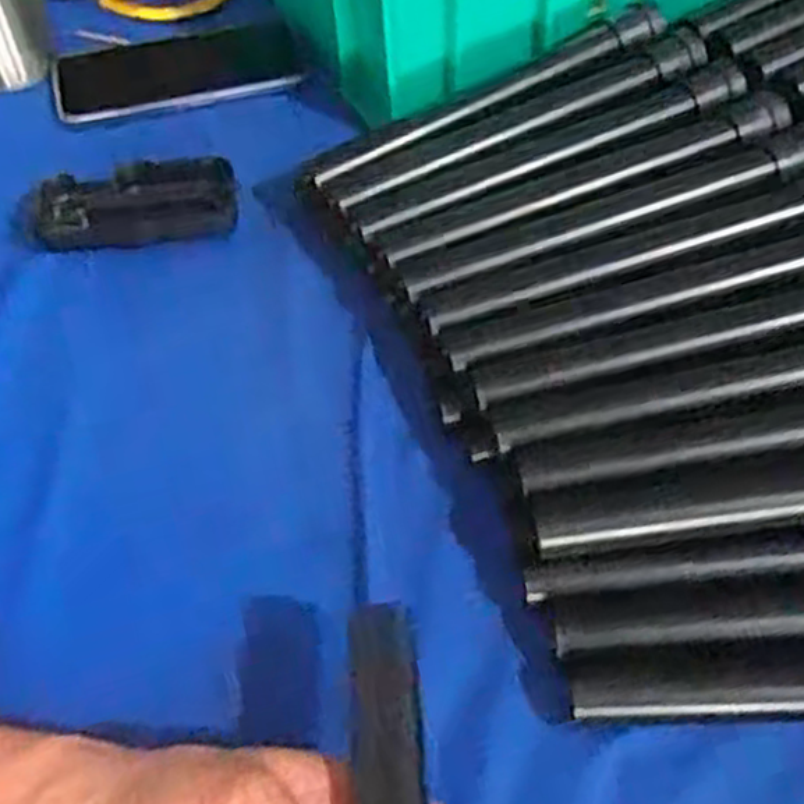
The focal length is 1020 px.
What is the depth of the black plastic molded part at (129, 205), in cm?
60.1
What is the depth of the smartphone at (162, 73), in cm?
68.2
